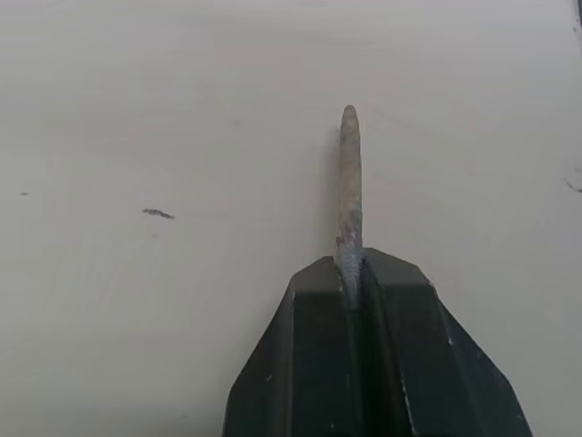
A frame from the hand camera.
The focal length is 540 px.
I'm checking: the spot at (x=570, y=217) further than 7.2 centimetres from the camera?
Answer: Yes
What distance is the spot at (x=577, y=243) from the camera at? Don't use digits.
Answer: Twelve centimetres
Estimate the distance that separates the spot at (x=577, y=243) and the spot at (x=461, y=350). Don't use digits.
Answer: Seven centimetres
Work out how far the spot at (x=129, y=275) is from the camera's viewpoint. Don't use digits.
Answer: Ten centimetres
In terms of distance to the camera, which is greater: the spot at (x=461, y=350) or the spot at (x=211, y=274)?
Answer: The spot at (x=211, y=274)
